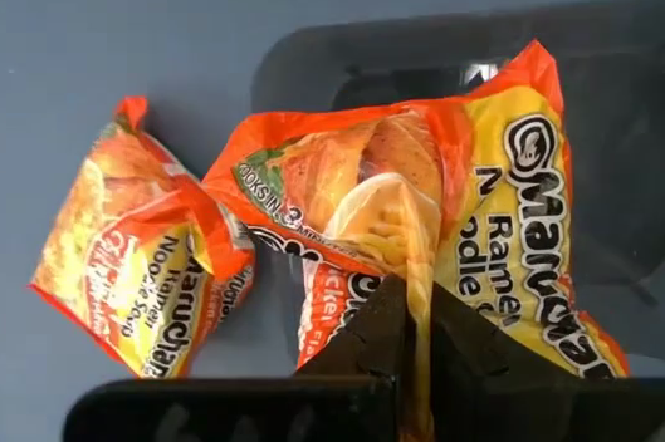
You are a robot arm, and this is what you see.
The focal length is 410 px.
Query: Width across the orange-red Maruchan packet @ (143, 274), please. Use cm. Return JSON.
Result: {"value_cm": 10.9}
Query: Depth reading at the orange-red Maruchan packet @ (143, 274) (cm)? Return JSON.
Result: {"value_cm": 21.3}
